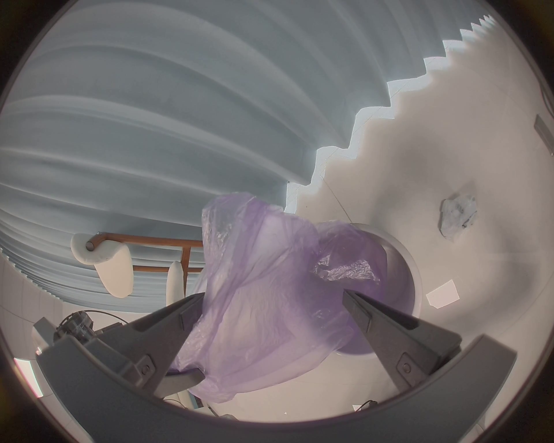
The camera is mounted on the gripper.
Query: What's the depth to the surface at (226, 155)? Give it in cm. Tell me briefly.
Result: Looks like 43.8 centimeters.
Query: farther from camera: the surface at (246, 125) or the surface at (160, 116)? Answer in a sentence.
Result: The surface at (246, 125) is the more distant one.
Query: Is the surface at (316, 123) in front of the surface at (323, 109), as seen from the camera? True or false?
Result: False
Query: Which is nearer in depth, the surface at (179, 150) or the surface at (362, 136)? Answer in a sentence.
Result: The surface at (179, 150) is nearer.
